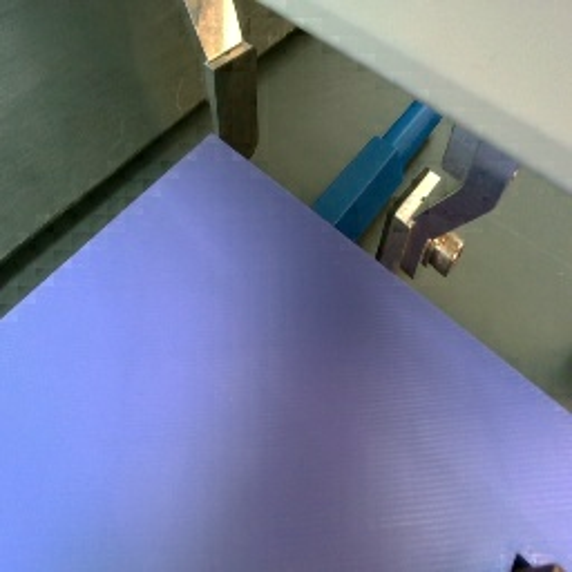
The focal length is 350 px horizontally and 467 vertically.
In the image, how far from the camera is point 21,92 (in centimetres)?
15.1

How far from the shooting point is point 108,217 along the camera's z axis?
169 millimetres

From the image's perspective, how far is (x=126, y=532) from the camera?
5.8 centimetres

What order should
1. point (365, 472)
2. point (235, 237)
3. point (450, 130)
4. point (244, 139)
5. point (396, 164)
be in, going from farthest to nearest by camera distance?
point (450, 130)
point (396, 164)
point (244, 139)
point (235, 237)
point (365, 472)

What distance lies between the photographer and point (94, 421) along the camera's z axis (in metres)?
0.07

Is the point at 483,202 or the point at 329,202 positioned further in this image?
the point at 329,202

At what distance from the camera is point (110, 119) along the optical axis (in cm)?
16.9

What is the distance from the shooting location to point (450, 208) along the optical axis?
9.8cm

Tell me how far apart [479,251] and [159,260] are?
0.13 m

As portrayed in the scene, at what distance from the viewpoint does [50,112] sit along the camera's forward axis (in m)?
0.16

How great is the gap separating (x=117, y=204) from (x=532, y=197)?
0.20m

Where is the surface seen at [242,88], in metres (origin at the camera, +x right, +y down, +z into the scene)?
(-0.013, -0.052, 0.121)

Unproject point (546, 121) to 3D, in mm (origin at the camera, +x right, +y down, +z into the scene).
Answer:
(42, -20, 55)

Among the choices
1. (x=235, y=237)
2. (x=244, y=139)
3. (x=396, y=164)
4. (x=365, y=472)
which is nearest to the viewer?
(x=365, y=472)

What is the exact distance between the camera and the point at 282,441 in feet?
0.21

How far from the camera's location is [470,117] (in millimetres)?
61

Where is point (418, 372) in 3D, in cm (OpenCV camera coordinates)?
(2.7, 1.2, 6.8)

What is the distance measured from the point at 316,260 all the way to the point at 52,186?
13.7 cm

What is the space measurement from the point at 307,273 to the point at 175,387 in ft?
0.11

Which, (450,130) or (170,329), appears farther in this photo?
(450,130)

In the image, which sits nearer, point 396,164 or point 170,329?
point 170,329

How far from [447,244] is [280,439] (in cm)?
7.8

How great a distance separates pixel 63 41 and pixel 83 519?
0.543 ft
